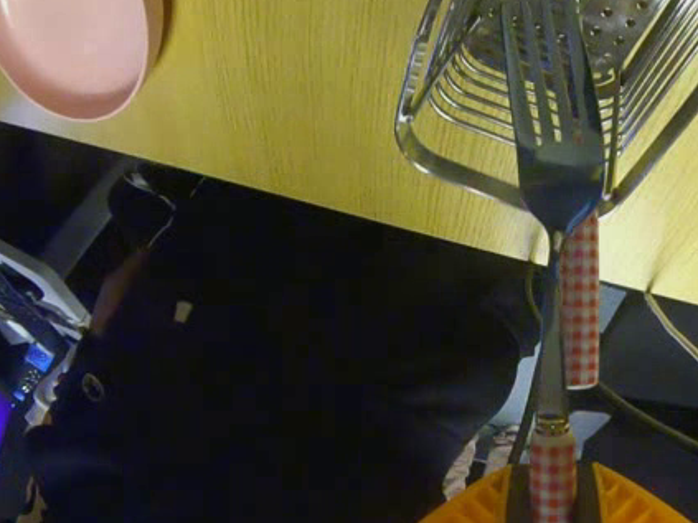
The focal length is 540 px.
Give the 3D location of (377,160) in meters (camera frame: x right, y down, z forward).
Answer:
(0.014, -0.067, 0.317)

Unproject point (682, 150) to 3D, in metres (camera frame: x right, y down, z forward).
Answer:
(0.155, -0.063, 0.218)

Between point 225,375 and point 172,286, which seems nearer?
point 225,375

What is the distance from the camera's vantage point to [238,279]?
1.613 ft

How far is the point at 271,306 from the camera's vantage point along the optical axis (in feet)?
1.550

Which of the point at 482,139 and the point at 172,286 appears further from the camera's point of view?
the point at 172,286

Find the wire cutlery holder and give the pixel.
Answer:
(466,66)

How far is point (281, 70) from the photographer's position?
0.934 feet

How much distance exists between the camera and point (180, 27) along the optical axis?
286 mm

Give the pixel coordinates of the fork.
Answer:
[556, 126]

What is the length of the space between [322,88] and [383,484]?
30.9 centimetres

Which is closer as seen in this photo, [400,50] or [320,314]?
[400,50]

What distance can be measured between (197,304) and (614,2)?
412 mm

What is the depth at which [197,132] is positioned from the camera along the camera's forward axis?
0.361 meters

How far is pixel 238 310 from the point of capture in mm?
466

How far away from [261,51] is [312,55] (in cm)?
3.4

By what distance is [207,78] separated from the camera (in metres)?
0.314

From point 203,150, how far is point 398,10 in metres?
0.198

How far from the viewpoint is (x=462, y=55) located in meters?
0.219
